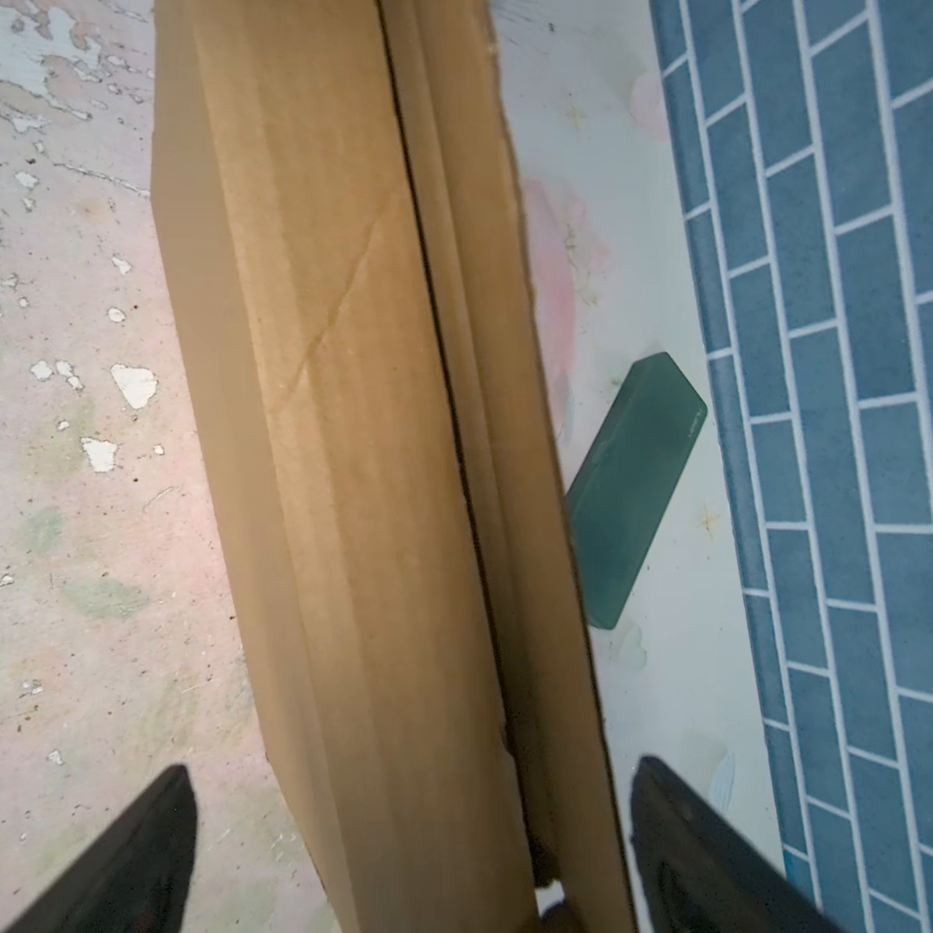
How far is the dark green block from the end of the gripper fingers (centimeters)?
About 33.9cm from the dark green block.

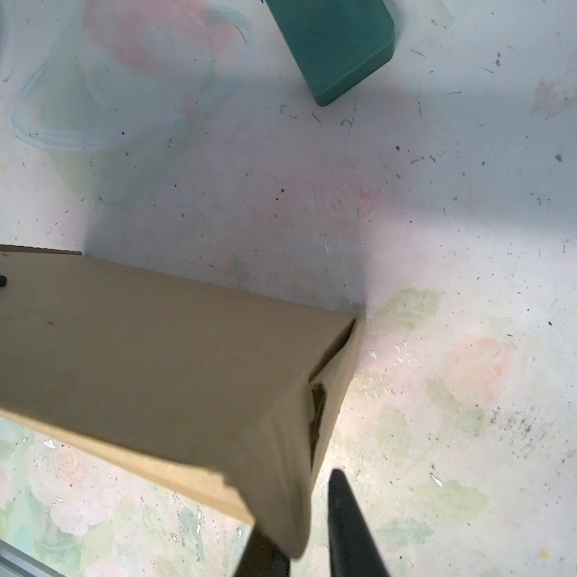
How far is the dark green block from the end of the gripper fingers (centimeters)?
About 27.2cm from the dark green block.

